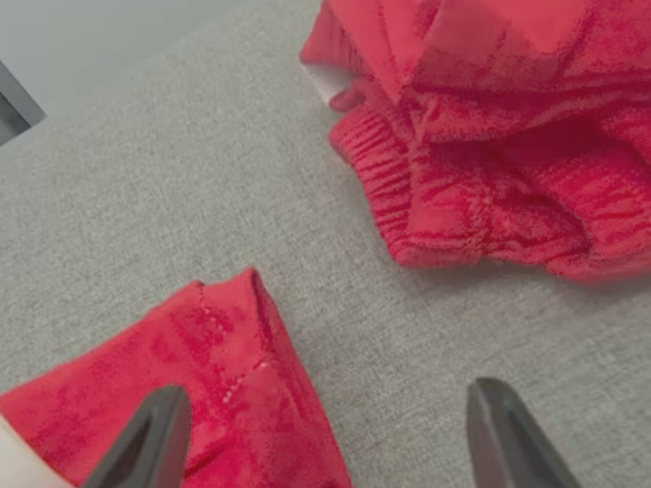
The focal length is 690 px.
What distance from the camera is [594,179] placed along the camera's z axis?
5.72 inches

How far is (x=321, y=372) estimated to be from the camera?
16.3 centimetres

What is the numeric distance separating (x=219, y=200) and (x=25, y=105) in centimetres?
45.9

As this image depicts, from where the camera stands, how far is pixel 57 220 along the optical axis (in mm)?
258

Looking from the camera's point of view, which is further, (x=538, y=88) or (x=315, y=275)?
(x=315, y=275)

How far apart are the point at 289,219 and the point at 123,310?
0.185 feet

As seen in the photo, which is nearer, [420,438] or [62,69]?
[420,438]

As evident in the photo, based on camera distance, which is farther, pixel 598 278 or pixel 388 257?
pixel 388 257

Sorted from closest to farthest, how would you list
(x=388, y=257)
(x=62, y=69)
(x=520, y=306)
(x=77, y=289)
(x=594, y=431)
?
(x=594, y=431) < (x=520, y=306) < (x=388, y=257) < (x=77, y=289) < (x=62, y=69)

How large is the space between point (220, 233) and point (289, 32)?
0.111 metres

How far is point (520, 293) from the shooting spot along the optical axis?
15.9 cm

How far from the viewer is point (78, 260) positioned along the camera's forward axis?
0.768 ft

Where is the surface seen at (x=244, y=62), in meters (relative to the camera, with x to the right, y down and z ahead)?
(-0.033, -0.071, 0.287)

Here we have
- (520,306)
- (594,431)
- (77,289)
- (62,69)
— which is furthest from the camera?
(62,69)

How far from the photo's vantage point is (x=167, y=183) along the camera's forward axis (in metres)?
0.244

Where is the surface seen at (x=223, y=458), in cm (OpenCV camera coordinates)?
(-2.1, 4.4, 13.7)

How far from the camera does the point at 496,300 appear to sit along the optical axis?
0.160 metres

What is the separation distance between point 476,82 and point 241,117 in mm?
135

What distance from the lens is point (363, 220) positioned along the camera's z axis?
0.633ft

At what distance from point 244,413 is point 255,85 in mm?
164

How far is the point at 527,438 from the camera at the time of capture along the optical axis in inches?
3.56

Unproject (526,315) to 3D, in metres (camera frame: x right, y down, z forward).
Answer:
(0.045, 0.016, 0.154)

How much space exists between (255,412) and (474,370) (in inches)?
1.97
